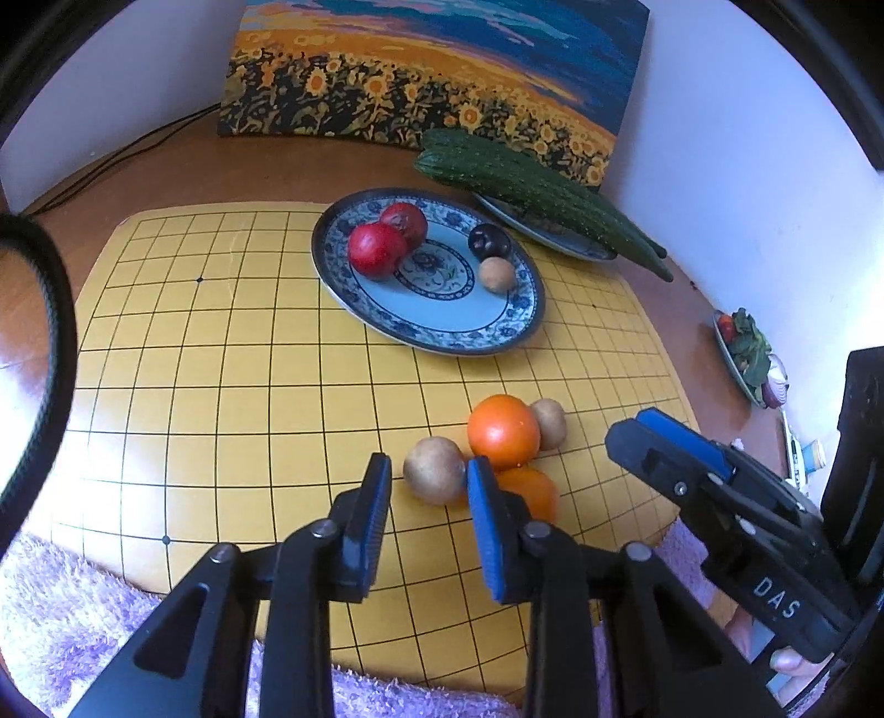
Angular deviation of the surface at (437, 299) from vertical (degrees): 89
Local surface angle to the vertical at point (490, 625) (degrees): 90
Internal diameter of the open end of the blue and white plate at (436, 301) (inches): 5.4
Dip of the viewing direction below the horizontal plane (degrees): 51
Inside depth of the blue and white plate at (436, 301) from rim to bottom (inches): 0.5
